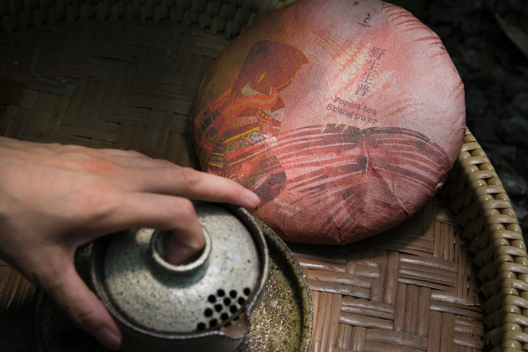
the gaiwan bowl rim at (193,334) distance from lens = 14.9 inches.
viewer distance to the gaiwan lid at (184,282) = 15.2 inches.
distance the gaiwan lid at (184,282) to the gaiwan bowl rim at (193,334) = 1.1 inches.
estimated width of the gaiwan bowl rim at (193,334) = 3.4 inches.
